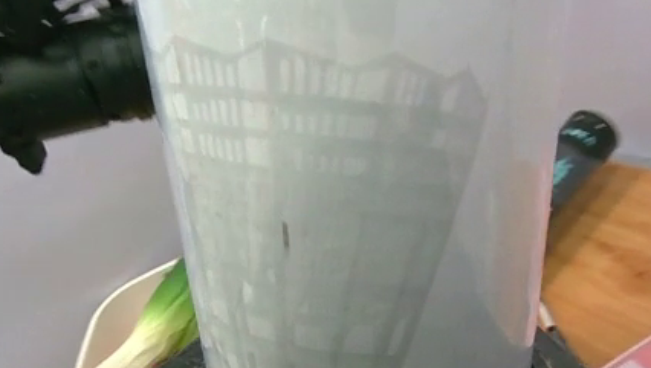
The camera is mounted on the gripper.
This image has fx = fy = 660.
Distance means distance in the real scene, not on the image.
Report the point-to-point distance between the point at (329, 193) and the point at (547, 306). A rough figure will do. 63 cm.
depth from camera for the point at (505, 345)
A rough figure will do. 9 cm.
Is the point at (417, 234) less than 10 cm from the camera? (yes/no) Yes.
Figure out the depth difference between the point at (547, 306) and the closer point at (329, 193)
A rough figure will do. 58 cm.
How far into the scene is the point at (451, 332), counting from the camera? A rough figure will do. 8 cm.
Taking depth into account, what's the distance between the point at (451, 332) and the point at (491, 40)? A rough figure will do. 4 cm.
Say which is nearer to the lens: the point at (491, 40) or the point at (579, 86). The point at (491, 40).
